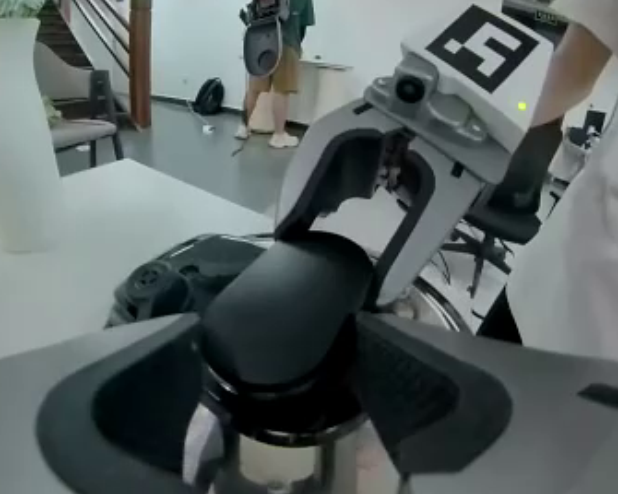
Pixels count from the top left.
The spot at <264, 176> or the spot at <174, 24>: which one is farther away from the camera?
=> spot at <174, 24>
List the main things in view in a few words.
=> robot grippers, table, white vase, chairs, backpack, people
What's the camera depth reading for the point at <285, 305>? In centimetres, please. Digits only.
=> 12
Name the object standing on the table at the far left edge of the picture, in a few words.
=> a white vase
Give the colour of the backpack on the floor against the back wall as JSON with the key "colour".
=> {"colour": "black"}
